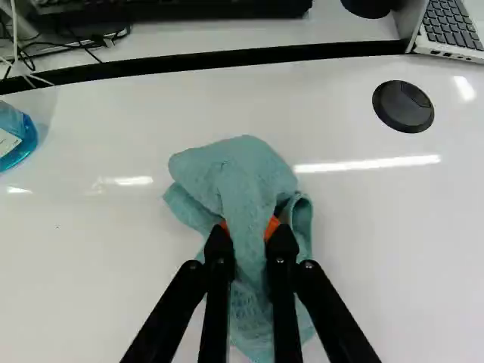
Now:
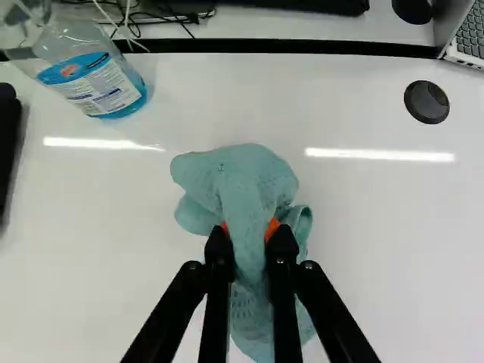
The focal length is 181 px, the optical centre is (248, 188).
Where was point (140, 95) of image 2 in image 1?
[19, 140]
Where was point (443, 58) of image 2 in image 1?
[413, 51]
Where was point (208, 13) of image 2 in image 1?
[117, 34]
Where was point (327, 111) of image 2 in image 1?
[277, 132]
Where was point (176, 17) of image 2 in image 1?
[79, 43]
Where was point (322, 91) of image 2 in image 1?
[268, 107]
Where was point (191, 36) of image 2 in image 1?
[98, 61]
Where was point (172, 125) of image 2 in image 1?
[67, 174]
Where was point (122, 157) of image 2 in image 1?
[1, 227]
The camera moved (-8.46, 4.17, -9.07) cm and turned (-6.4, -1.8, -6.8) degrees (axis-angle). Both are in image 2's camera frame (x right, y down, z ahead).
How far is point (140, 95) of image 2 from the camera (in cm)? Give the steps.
Same point in image 1: (19, 140)
Lens distortion: too large to triangulate
Depth ≈ 30.4 cm
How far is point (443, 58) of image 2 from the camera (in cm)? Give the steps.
Same point in image 1: (413, 51)
Lens distortion: too large to triangulate
Depth ≈ 33.8 cm
